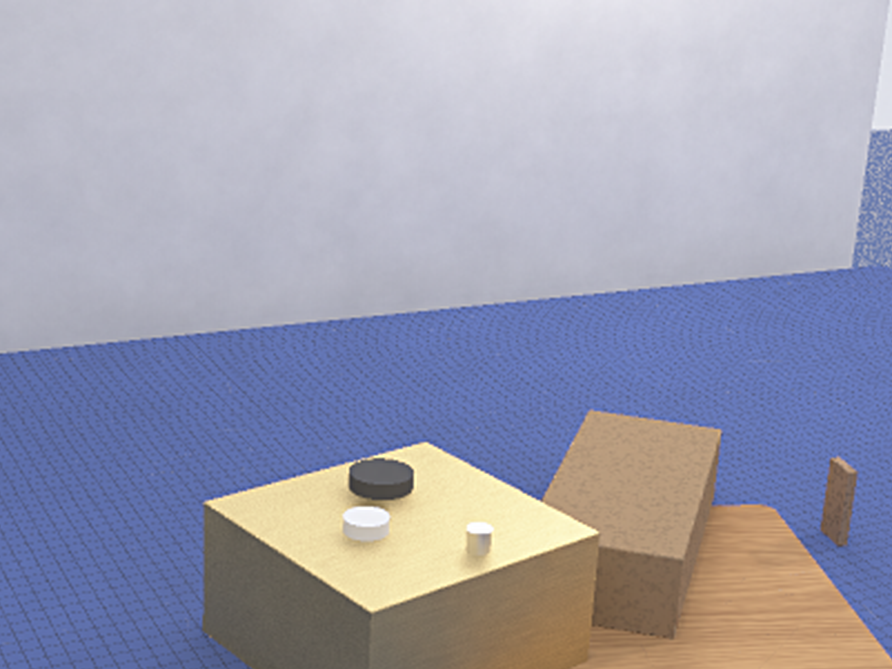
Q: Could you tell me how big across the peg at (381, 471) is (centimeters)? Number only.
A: 3.4
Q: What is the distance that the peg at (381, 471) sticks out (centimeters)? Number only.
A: 0.9
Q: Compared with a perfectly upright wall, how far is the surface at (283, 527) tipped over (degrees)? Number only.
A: 90
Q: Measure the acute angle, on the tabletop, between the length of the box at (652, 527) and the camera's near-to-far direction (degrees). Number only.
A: 14
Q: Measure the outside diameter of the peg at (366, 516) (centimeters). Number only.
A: 2.3
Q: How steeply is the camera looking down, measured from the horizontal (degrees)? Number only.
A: 19
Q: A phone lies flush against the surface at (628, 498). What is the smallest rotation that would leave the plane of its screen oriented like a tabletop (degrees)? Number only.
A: 0
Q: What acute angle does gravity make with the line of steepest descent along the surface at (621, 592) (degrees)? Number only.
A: 0
